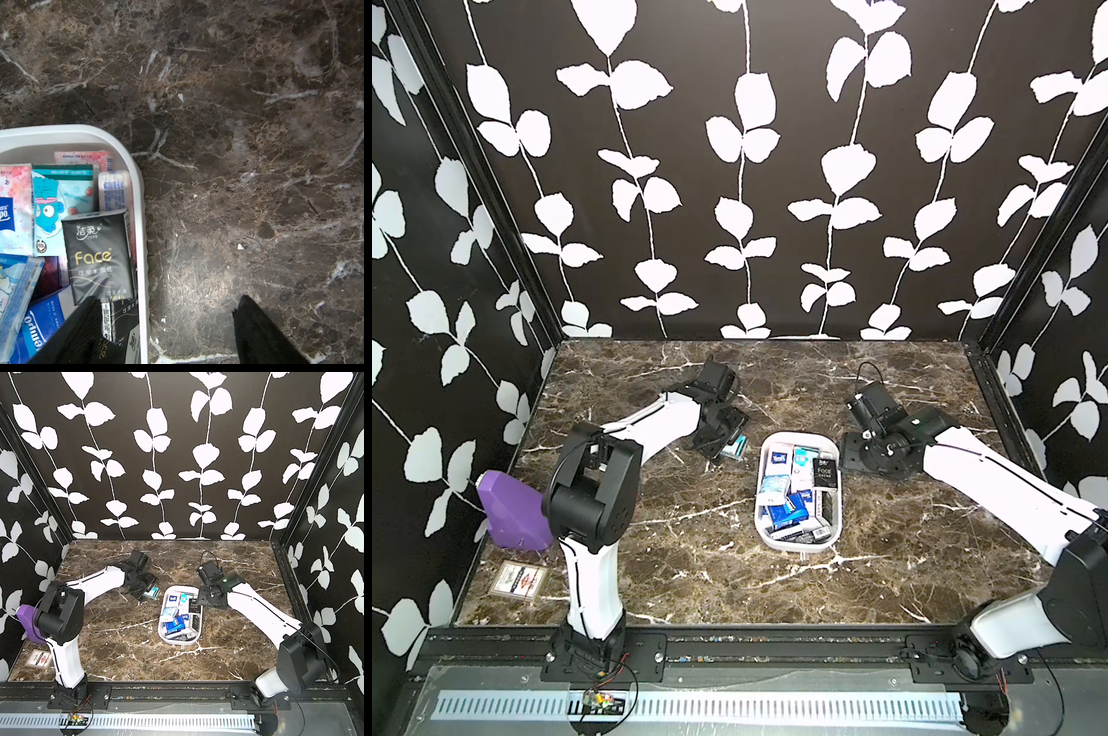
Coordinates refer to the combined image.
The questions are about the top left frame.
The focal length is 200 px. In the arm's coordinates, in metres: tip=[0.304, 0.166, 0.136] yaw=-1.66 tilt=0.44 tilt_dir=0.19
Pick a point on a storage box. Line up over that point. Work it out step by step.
Storage box: pixel (46, 128)
Going straight down, the gripper lands at: (181, 231)
Offset right in the picture: about -0.104 m
Offset up in the picture: about 0.090 m
Picture right, in the arm's axes = (cos(yaw), sin(yaw)) = (cos(-1.66), sin(-1.66)) = (-0.089, -0.996)
Picture up, in the arm's axes = (-sin(yaw), cos(yaw)) = (0.996, -0.089)
Move = offset right * picture right + offset up * picture up = -0.104 * (-0.089, -0.996) + 0.090 * (0.996, -0.089) = (0.099, 0.096) m
Goal = tip + move = (0.304, 0.166) + (0.099, 0.096) = (0.403, 0.262) m
Length of the move = sqrt(0.099^2 + 0.096^2) = 0.138 m
Lined up already (within 0.02 m)? 0.138 >= 0.02, so no
